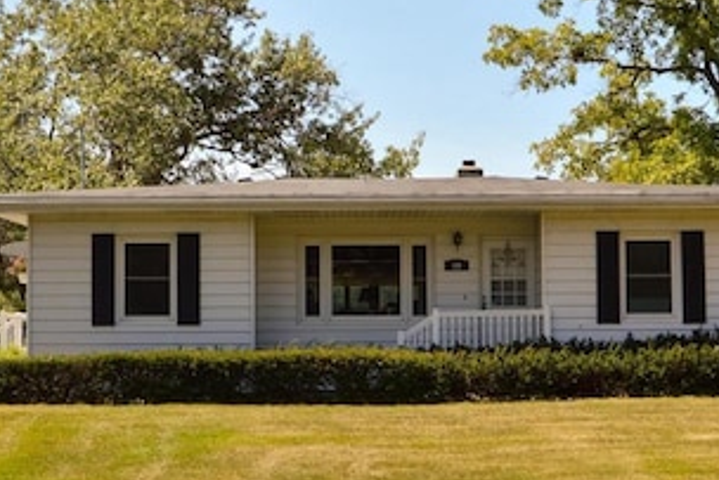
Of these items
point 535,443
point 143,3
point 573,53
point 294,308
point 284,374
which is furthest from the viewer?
point 143,3

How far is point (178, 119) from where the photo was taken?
3727cm

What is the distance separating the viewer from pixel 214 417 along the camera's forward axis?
593 inches

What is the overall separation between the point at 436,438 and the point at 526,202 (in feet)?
20.8

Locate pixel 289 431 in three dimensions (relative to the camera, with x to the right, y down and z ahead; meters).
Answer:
(-0.88, 2.41, 14.09)

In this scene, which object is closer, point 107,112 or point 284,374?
point 284,374

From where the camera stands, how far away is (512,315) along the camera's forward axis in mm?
19172

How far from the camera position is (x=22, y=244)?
3185cm

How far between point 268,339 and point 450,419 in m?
5.93

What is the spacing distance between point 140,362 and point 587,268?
785 centimetres

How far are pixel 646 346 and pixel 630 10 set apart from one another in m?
16.9

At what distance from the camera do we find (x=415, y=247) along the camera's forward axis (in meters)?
20.5

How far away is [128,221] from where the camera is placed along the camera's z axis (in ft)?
62.9

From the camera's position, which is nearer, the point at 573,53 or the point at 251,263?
the point at 251,263

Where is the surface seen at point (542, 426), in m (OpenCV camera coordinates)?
(2.32, 2.37, 14.35)

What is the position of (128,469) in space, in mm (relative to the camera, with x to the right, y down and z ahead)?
(-2478, 2464, 11965)

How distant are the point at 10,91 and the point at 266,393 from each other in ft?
74.2

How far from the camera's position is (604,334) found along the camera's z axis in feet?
64.2

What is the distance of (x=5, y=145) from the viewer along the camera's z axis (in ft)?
112

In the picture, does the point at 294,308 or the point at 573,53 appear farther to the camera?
the point at 573,53

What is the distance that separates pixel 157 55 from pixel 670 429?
3035cm

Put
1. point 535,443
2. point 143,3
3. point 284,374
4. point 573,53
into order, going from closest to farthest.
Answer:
point 535,443 < point 284,374 < point 573,53 < point 143,3

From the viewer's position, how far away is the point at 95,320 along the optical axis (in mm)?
19073
